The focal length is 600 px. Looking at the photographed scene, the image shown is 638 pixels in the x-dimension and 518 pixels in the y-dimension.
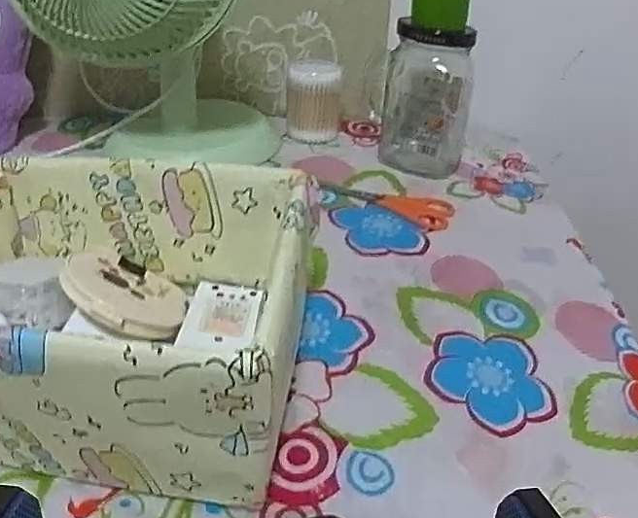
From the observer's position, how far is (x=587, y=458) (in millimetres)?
292

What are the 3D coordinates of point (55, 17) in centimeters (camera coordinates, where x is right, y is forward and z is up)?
(-20.1, 41.4, 19.7)

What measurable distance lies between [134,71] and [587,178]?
22.27 inches

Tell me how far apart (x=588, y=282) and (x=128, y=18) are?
0.40 metres

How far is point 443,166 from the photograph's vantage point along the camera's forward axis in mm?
550

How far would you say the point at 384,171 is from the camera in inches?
22.09

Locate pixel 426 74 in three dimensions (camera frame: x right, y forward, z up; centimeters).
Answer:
(9.6, 50.7, 16.4)

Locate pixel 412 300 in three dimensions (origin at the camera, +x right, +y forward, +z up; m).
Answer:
(0.063, 0.396, -0.027)

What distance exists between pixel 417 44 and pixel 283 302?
35.5cm

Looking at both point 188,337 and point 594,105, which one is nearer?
point 188,337

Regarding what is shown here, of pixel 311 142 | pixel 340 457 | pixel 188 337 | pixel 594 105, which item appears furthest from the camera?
pixel 594 105

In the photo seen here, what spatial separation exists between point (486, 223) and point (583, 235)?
1.126ft

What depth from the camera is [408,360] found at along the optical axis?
34.8 cm

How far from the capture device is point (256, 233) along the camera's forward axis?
13.35 inches

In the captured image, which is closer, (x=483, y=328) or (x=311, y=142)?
(x=483, y=328)

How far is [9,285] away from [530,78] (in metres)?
0.59

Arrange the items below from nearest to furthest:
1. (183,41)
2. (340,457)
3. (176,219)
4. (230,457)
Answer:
1. (230,457)
2. (340,457)
3. (176,219)
4. (183,41)

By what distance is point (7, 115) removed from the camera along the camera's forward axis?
1.848 ft

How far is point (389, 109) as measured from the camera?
0.54 m

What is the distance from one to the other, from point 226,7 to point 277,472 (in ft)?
1.09

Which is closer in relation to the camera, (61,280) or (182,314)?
(61,280)

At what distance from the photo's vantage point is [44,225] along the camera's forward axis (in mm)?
347

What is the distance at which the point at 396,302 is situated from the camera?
392 mm
